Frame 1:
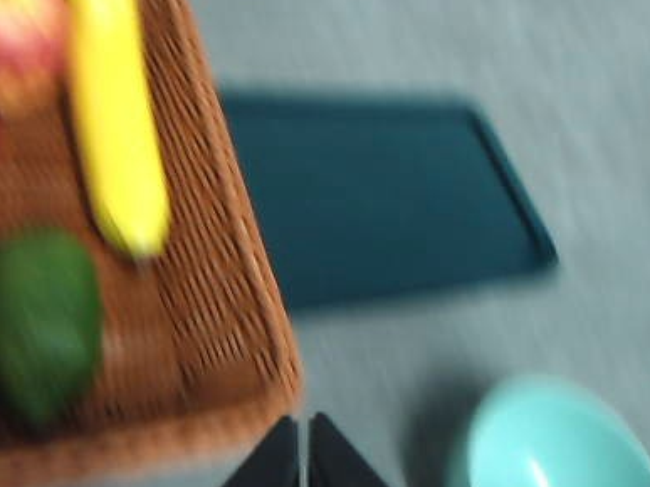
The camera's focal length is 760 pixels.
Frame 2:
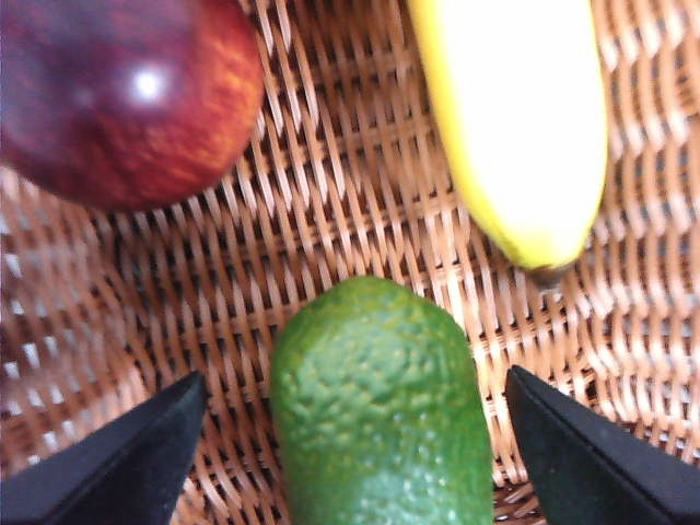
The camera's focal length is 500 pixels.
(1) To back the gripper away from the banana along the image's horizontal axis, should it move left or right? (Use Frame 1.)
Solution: Right
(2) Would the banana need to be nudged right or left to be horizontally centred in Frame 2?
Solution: Left
